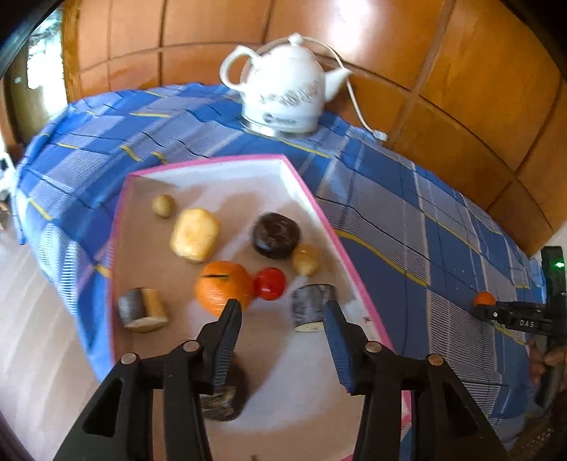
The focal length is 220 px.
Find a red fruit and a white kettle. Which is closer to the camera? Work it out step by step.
Red fruit: at (270, 283), depth ≈ 15.6 cm
White kettle: at (284, 89), depth ≈ 28.0 cm
Compare the depths: 15.6 < 28.0
Closer: red fruit
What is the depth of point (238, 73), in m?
0.45
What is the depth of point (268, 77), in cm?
27.2
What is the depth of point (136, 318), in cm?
11.3
